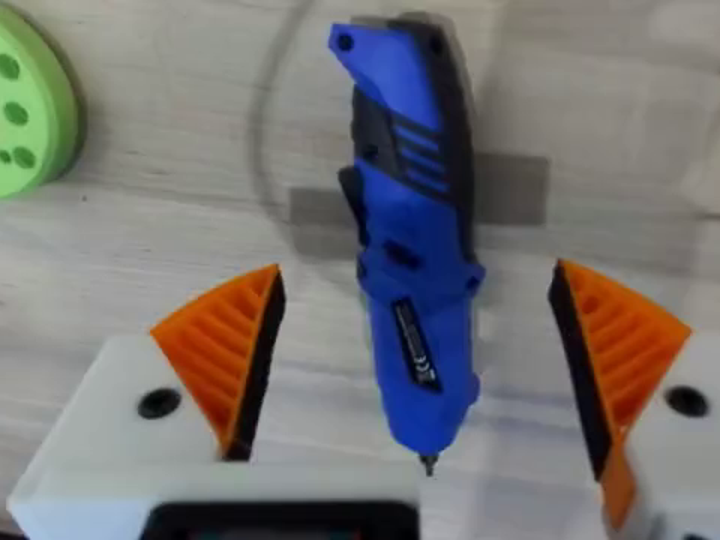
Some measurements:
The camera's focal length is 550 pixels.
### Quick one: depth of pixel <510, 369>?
28.9 centimeters

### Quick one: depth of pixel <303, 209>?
26.7 centimeters

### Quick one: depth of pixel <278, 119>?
25.0 centimeters

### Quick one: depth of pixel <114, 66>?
25.1 centimeters

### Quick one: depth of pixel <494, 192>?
24.9 centimeters

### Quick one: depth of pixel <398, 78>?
19.9 centimeters

